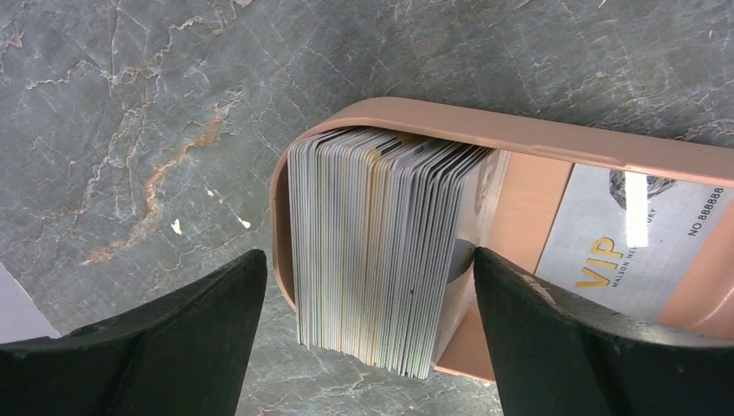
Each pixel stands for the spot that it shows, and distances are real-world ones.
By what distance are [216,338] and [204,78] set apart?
0.400ft

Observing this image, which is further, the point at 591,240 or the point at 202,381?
the point at 591,240

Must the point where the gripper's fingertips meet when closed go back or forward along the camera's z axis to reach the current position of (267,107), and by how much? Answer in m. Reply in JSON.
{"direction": "forward", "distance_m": 0.019}

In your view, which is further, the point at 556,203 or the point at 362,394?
the point at 362,394

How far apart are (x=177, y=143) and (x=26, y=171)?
0.12 meters

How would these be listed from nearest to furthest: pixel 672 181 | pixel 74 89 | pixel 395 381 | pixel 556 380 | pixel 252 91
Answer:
pixel 556 380 → pixel 672 181 → pixel 252 91 → pixel 74 89 → pixel 395 381

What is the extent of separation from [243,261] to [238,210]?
82 mm

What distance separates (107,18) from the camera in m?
0.17

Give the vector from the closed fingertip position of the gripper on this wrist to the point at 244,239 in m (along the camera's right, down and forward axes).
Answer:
(-0.070, -0.002, 0.060)

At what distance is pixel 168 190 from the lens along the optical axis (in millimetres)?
207

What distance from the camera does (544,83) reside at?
0.14 m

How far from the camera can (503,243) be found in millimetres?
165

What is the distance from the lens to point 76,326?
0.989 ft

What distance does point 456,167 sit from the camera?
10.8cm

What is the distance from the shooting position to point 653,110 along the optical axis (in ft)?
0.43

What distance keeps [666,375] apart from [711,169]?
78mm

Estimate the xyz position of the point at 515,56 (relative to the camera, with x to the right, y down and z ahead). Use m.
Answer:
(0.051, -0.055, 0.134)

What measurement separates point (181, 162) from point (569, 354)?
192mm

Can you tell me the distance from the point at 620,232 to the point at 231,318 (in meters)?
0.15

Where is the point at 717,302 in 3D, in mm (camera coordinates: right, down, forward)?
(141, 38, 152)

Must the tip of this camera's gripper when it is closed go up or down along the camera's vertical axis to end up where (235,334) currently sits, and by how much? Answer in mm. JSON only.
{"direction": "down", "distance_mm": 20}

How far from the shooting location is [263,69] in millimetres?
160

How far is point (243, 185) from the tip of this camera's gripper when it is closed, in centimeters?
8.3

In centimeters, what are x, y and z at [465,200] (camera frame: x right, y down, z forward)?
(2.7, -0.2, 11.0)

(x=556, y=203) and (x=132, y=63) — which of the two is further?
(x=132, y=63)

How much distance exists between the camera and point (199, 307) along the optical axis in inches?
3.58

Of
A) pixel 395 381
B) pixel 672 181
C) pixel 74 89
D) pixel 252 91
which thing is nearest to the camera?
pixel 672 181
